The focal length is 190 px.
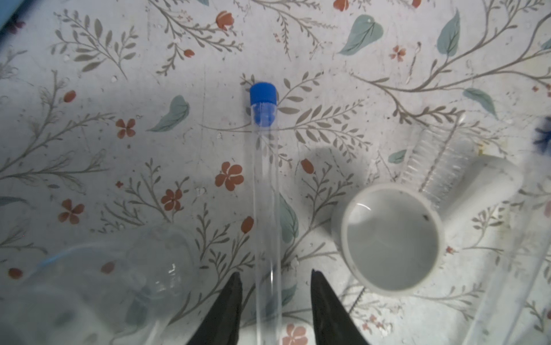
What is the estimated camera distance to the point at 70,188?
0.371ft

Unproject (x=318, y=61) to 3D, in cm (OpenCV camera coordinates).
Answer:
(2.7, -6.7, 12.5)

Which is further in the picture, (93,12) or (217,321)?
(93,12)

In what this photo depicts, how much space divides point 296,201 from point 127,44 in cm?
13.9

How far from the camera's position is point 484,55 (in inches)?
5.12

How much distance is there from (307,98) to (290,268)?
0.322ft

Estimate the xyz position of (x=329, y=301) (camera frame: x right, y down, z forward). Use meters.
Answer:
(0.020, 0.045, 0.073)

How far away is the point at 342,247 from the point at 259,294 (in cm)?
6.0

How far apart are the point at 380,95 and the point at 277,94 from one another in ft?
0.219

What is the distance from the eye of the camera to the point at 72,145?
0.115 metres

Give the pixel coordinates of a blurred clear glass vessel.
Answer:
(119, 284)

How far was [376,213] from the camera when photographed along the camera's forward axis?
0.366 feet

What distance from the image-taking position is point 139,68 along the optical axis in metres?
0.120

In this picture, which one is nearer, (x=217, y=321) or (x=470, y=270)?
(x=217, y=321)

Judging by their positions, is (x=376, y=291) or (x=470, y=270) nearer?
(x=376, y=291)

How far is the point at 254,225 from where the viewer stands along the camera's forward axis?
116mm

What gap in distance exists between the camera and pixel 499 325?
0.385 ft

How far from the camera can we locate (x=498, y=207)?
0.123 metres

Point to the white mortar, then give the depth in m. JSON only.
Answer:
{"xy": [390, 239], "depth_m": 0.101}

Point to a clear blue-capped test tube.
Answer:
(265, 185)
